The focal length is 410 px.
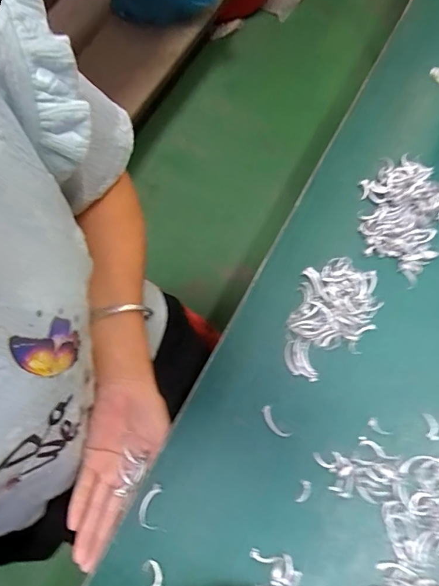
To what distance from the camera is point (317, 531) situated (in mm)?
331

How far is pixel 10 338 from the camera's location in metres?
0.23

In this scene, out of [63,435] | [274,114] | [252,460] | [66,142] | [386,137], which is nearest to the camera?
[66,142]

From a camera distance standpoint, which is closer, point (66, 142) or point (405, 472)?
point (66, 142)

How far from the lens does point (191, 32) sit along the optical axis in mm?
1088

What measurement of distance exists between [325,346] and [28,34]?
0.31 meters

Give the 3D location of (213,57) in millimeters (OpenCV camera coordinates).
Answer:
(-18, -792, 1359)

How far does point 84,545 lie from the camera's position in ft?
1.08

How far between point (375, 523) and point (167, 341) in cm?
28.5

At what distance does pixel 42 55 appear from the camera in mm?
236

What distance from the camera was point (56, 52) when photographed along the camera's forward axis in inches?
9.38

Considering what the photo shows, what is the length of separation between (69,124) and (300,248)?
230 millimetres

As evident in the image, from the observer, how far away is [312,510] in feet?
1.10

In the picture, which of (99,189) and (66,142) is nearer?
(66,142)

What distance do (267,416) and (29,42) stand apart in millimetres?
312

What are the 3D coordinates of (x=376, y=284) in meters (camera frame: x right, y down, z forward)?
(0.149, -0.008, 0.382)

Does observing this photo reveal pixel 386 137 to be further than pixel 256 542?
Yes

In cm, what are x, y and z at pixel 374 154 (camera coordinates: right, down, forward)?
(17.8, -15.9, 45.9)

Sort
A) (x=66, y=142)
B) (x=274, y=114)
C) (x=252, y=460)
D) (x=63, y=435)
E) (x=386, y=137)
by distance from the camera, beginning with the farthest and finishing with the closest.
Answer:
1. (x=274, y=114)
2. (x=386, y=137)
3. (x=252, y=460)
4. (x=63, y=435)
5. (x=66, y=142)

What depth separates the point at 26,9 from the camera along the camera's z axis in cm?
23.0

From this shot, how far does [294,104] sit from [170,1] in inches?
19.92

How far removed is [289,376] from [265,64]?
1.33 metres

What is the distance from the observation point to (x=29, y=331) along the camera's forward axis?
239mm
